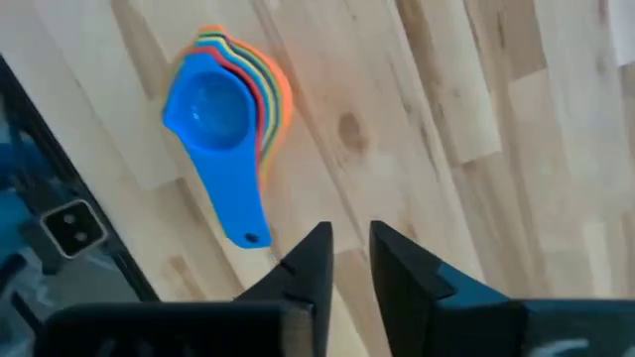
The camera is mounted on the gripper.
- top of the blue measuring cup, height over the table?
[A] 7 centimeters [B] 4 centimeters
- [A]
